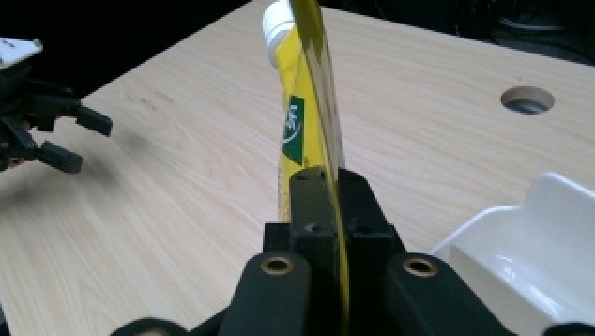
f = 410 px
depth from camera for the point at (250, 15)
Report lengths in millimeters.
735 millimeters
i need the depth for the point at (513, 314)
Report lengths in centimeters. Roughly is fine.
25 centimeters
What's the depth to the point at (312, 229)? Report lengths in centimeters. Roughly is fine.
8 centimeters
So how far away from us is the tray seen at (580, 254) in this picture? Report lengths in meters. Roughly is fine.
0.25 meters
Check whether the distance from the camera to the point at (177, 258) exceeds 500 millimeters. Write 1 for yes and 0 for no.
0
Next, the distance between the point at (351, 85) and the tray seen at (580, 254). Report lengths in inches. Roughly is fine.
13 inches
